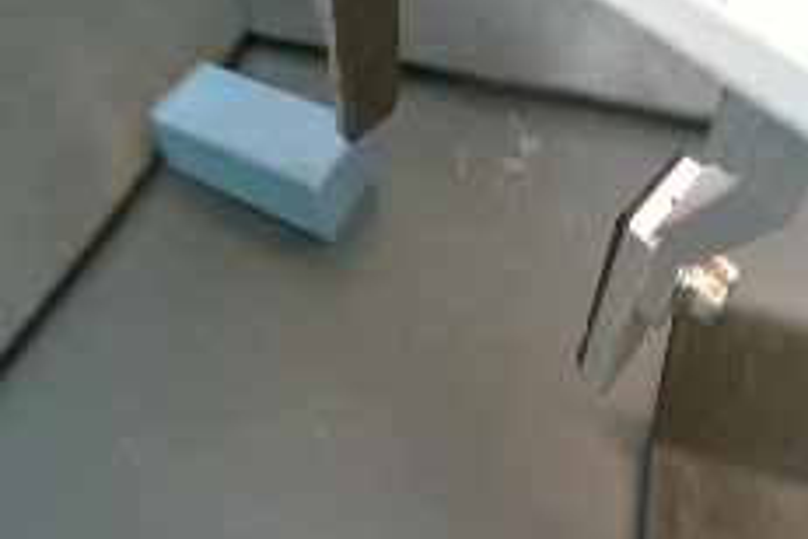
**Question:** Depth estimate for the block at pixel (x=285, y=155), please.
**Answer:** About 24.5 centimetres.

**Question:** Roughly how long would you say the block at pixel (x=285, y=155) is?
**Answer:** 10.7 centimetres.

